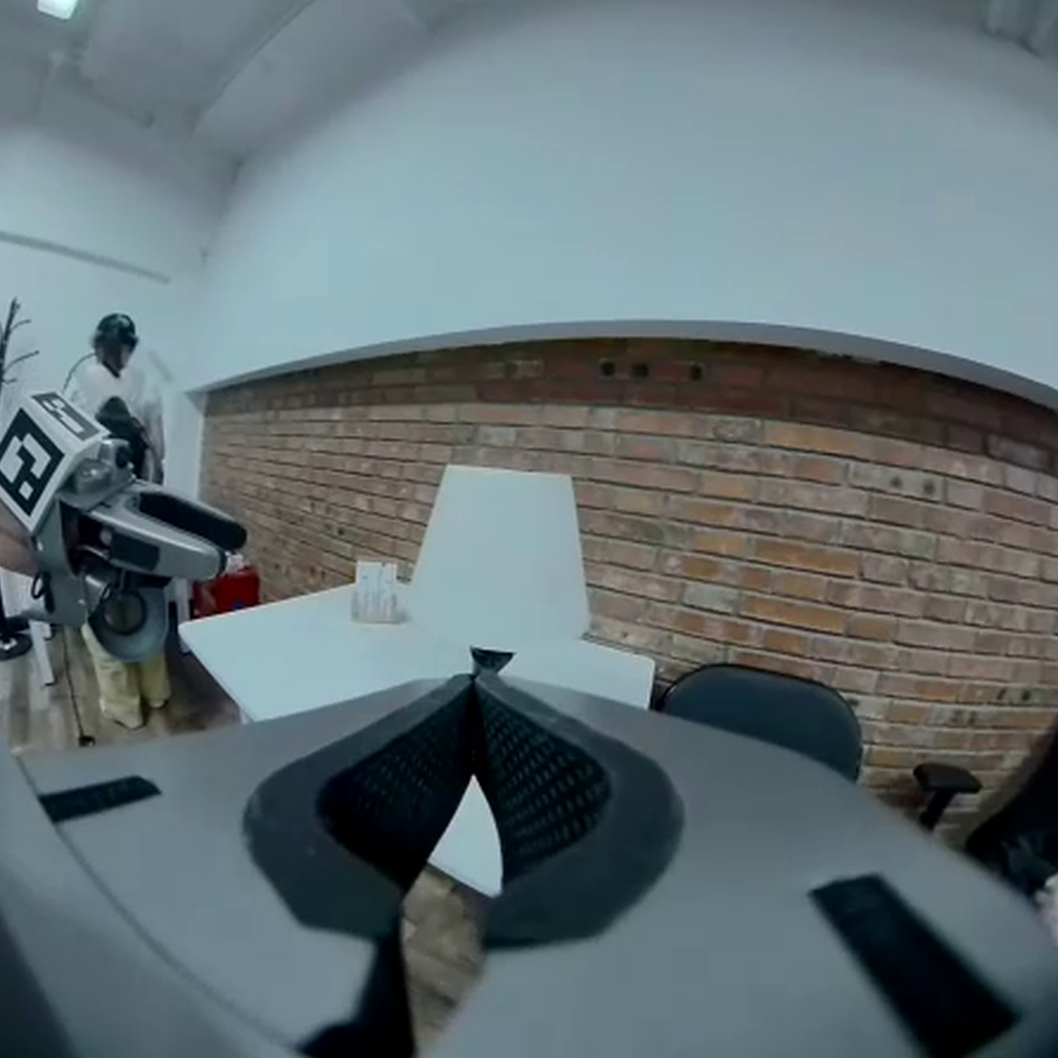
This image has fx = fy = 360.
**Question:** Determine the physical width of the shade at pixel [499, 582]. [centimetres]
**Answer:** 17.0 cm

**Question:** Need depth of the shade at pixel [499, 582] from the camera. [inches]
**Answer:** 13.4 in

